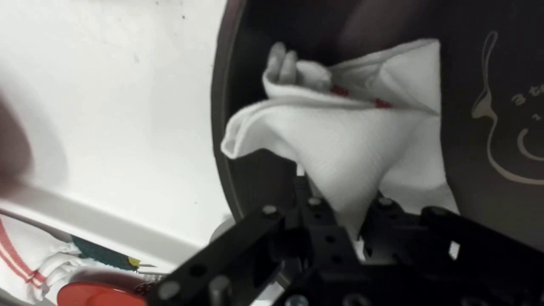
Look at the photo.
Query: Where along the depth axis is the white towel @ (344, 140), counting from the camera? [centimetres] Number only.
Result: 13.5
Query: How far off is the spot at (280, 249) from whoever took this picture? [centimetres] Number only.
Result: 11.9
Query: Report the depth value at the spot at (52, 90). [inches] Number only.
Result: 9.1
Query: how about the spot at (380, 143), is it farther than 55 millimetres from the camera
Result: yes
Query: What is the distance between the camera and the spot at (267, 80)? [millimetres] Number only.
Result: 147
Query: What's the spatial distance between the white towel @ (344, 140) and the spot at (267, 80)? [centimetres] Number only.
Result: 4.6
